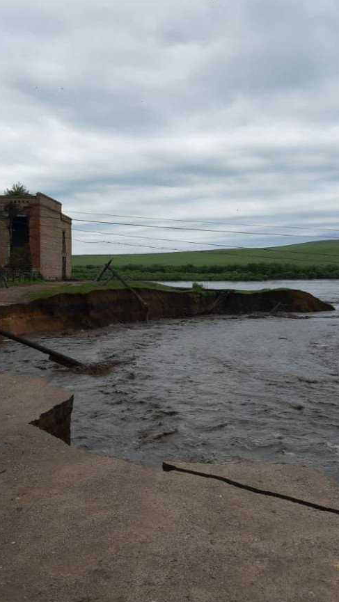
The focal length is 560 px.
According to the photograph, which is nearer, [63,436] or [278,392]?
[63,436]

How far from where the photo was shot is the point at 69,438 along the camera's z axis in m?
7.18

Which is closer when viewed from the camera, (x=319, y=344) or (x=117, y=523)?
(x=117, y=523)

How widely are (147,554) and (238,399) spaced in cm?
890

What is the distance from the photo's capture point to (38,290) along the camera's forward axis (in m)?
25.9

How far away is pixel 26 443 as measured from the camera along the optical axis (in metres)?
5.52

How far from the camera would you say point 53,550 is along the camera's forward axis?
11.1ft

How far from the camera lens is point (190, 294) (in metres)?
33.9

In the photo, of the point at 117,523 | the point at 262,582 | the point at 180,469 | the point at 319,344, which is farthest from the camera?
the point at 319,344

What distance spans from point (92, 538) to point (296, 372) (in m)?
13.0

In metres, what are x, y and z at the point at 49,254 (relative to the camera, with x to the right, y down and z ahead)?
(-8.31, -3.20, 38.45)

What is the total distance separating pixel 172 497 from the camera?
418cm

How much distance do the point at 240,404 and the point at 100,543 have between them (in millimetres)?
8274

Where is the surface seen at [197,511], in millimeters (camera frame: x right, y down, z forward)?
(198, 1505, 3931)

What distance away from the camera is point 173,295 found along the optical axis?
32783 millimetres

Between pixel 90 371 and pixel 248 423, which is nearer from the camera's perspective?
pixel 248 423

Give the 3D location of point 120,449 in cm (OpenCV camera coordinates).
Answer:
(-72, 221, 820)

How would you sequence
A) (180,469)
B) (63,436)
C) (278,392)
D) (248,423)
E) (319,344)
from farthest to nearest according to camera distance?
(319,344) → (278,392) → (248,423) → (63,436) → (180,469)

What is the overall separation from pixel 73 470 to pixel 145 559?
5.51 feet

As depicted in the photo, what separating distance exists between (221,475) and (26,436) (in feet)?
7.17

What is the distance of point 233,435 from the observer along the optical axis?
9.08 meters

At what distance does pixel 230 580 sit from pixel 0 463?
2.72 metres

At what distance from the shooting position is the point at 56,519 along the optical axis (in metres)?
3.80
